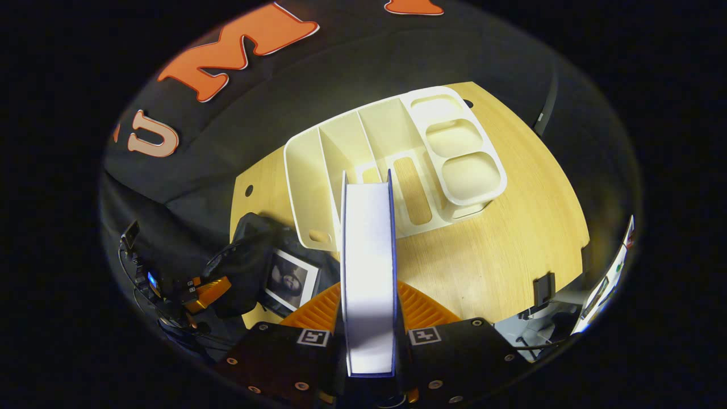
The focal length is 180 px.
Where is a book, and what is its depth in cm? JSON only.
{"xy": [367, 197], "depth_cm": 10.4}
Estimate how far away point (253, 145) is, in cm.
52.7
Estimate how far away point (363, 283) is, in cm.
9.1
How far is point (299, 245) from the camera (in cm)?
41.8
